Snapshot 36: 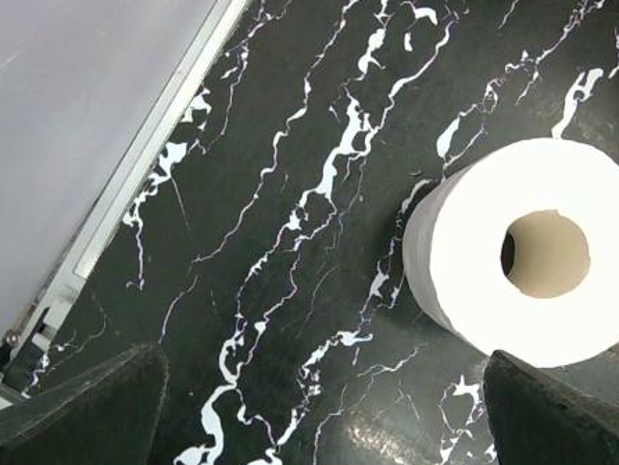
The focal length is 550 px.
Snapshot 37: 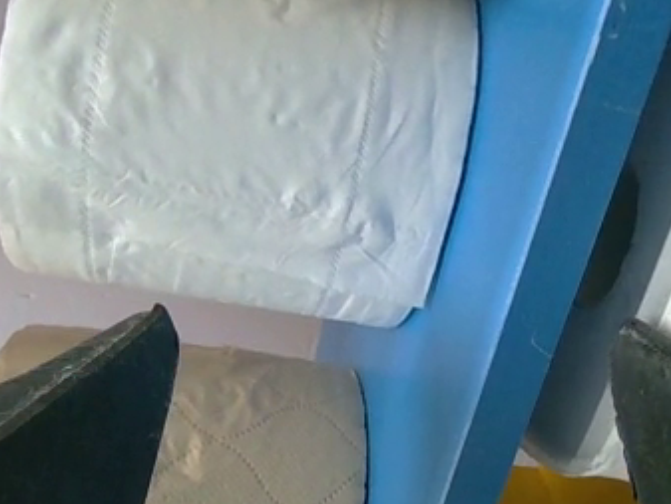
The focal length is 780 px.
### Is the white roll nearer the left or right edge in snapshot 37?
left

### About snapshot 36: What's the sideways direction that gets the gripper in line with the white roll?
right

